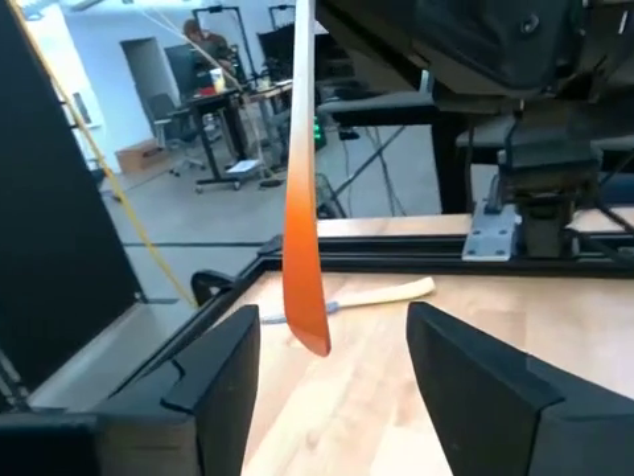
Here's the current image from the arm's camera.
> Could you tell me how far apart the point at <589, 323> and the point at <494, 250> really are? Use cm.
Around 12.9 cm.
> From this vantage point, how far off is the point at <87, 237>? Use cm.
Around 218.1 cm.
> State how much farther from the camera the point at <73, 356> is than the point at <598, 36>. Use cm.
Around 185.4 cm.
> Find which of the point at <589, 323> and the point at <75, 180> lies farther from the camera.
The point at <75, 180>.
